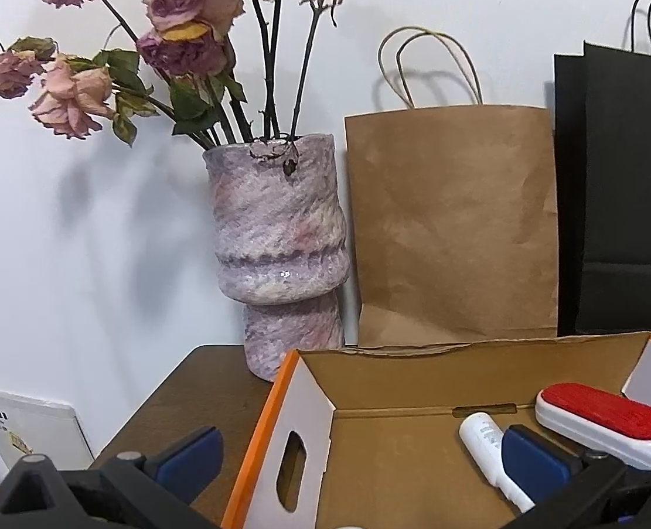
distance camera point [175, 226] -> About 54.2 cm
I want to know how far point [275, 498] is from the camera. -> About 22.2 cm
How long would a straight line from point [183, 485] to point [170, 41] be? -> About 27.7 cm
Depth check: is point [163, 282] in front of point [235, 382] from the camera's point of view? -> No
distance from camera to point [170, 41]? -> About 26.4 cm
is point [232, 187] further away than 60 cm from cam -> No
